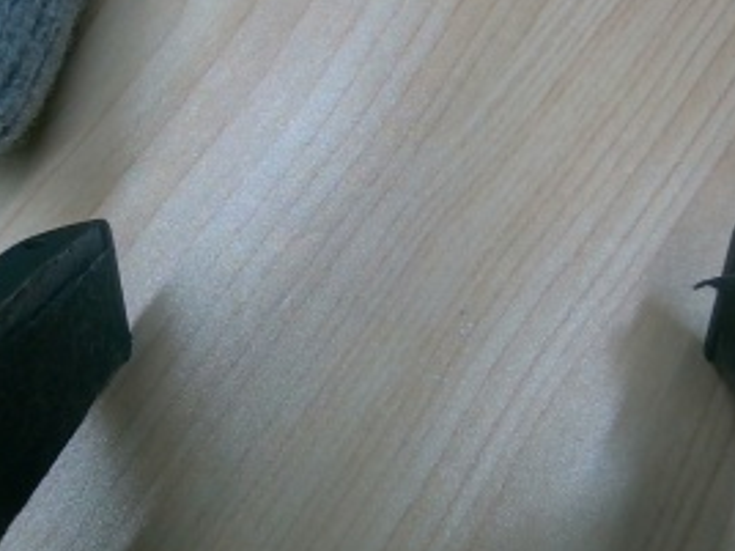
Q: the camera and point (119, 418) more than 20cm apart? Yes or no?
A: no
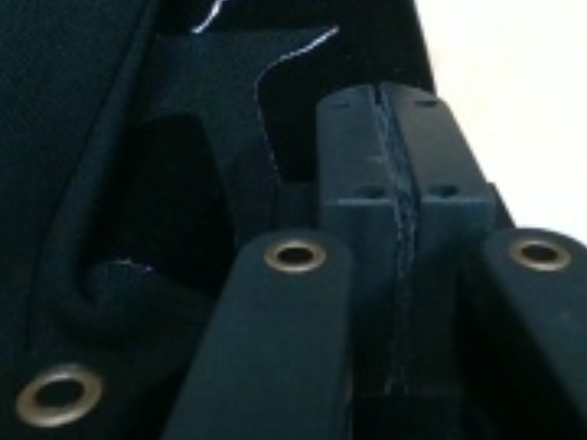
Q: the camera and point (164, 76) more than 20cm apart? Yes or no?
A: no
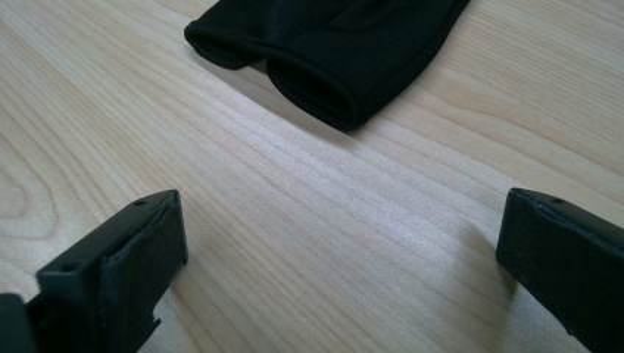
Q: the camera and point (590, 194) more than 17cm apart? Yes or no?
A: no
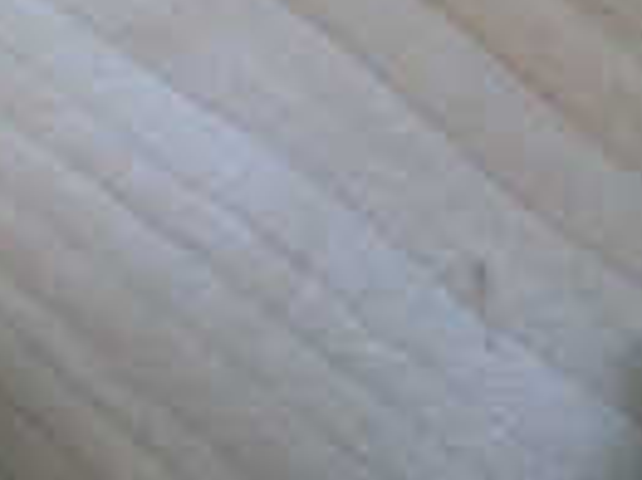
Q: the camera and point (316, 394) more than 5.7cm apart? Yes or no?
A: yes
